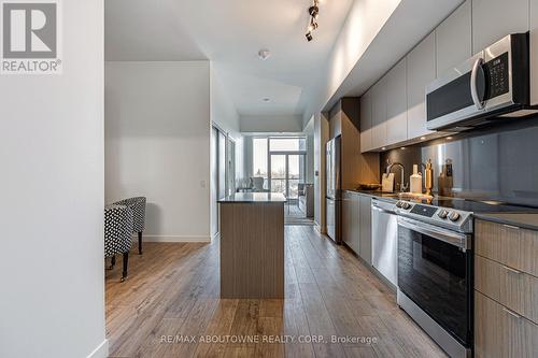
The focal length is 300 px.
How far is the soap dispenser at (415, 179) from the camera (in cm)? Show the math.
Opposite edges: (415, 164), (415, 194)
Actual size ≈ 33.2 cm
Size in pixels = 194 − 164 = 30 px
Distance from the camera = focal length × actual size ÷ size in pixels = 300 × 33.2 ÷ 30 = 332.0 cm
